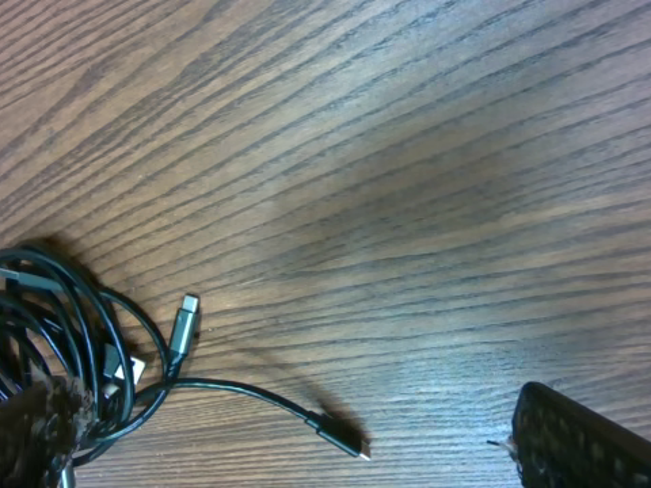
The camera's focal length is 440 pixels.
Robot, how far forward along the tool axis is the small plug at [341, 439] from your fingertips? 8.3 cm
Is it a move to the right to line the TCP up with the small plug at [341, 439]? Yes
